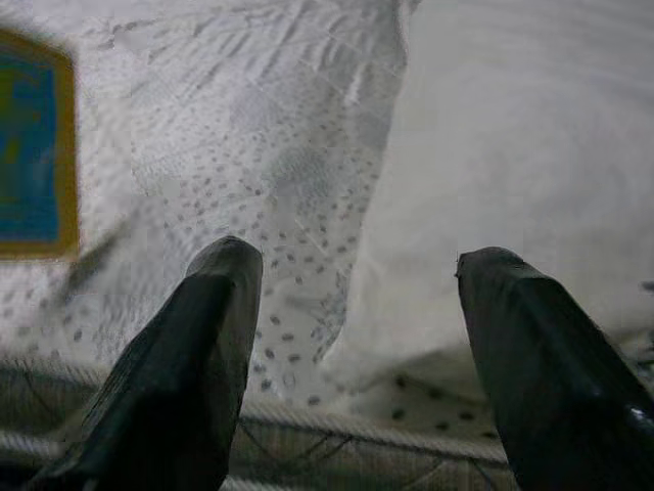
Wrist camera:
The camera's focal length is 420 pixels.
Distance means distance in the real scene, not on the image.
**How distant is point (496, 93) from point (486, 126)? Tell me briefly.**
Straight line: 3.1 cm.

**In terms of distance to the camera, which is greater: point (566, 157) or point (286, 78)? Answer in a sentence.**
My answer is point (286, 78).

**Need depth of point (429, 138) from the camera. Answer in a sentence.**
Its depth is about 27.2 cm.

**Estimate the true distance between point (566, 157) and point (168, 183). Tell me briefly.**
Around 33.0 cm, point to point.

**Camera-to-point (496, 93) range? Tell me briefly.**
Somewhere near 26.2 cm.

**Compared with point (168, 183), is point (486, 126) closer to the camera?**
Yes.

